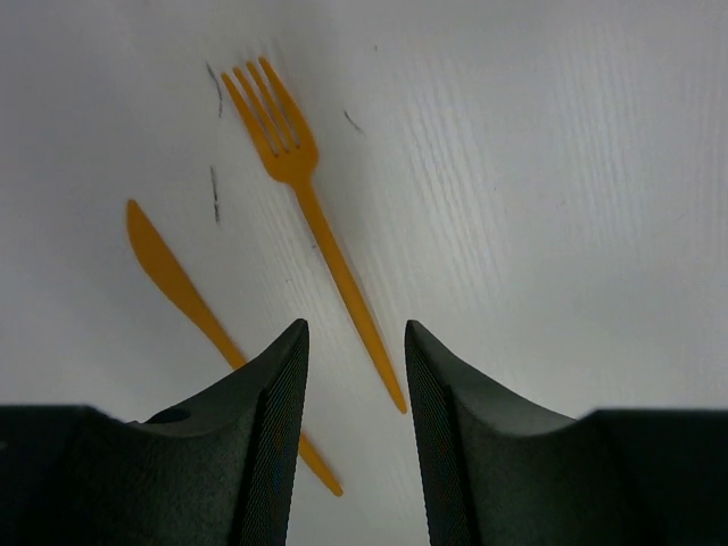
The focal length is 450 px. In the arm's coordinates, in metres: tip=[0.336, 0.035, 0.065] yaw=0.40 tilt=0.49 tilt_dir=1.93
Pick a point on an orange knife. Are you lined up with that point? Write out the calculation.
Orange knife: pixel (168, 273)
Where the gripper would land: (353, 269)
Error right in the image ≈ -0.083 m
Error up in the image ≈ -0.001 m
Image right, in the arm's axes = (cos(yaw), sin(yaw)) = (cos(0.40), sin(0.40)) = (0.921, 0.389)
Image up, in the arm's axes = (-sin(yaw), cos(yaw)) = (-0.389, 0.921)
Move = error right × image right + error up × image up = -0.083 × (0.921, 0.389) + (-0.001) × (-0.389, 0.921) = (-0.076, -0.033) m
Goal = tip + move = (0.336, 0.035) + (-0.076, -0.033) = (0.260, 0.002) m
Distance to move = √((-0.076)² + (-0.033)²) = 0.083 m
Lined up (within 0.02 m)? 0.083 ≥ 0.02, so no
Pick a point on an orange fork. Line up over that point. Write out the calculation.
Orange fork: pixel (298, 188)
Where the gripper would land: (353, 269)
Error right in the image ≈ -0.023 m
Error up in the image ≈ 0.037 m
Image right, in the arm's axes = (cos(yaw), sin(yaw)) = (cos(0.40), sin(0.40)) = (0.921, 0.389)
Image up, in the arm's axes = (-sin(yaw), cos(yaw)) = (-0.389, 0.921)
Move = error right × image right + error up × image up = -0.023 × (0.921, 0.389) + 0.037 × (-0.389, 0.921) = (-0.036, 0.025) m
Goal = tip + move = (0.336, 0.035) + (-0.036, 0.025) = (0.300, 0.060) m
Distance to move = √((-0.036)² + 0.025²) = 0.044 m
Lined up before the move (within 0.02 m)? 0.044 ≥ 0.02, so no
